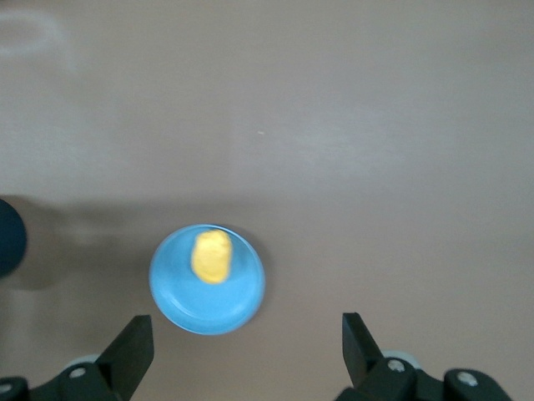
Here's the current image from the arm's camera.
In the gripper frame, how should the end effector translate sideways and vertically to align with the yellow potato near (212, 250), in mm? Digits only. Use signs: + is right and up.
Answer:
(-78, -60)
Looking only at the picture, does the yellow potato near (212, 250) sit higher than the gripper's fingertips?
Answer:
yes
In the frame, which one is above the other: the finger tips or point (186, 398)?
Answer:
the finger tips
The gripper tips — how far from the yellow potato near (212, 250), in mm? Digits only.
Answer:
371
